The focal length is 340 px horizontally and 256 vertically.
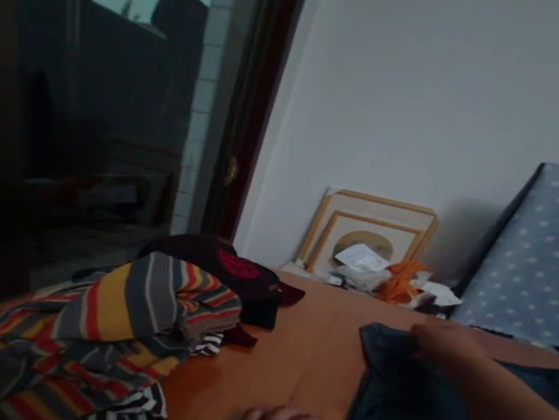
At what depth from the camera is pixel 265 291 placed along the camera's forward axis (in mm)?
557

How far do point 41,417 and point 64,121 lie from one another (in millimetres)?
2031

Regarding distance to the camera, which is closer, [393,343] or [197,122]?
[393,343]

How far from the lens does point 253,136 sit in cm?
134.6

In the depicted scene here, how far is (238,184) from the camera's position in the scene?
141.0 centimetres

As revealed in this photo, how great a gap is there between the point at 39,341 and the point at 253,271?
1.109 ft

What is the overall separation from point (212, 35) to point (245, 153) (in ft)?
1.59

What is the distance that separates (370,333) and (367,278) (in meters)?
0.77

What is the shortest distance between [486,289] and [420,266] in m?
0.25

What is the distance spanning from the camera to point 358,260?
4.549 ft

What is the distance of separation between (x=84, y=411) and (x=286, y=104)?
59.64 inches

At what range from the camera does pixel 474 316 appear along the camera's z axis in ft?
3.90

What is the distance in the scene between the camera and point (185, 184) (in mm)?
1485

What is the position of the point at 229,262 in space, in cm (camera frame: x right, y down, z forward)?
(-8.1, 11.3, 54.2)

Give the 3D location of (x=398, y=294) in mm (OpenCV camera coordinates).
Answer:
(424, 396, 1162)

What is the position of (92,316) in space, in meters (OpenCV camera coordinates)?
(-0.183, 0.135, 0.308)

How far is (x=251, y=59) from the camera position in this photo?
130.7cm

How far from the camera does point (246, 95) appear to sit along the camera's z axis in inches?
51.86

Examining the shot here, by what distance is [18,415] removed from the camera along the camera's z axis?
0.23 meters
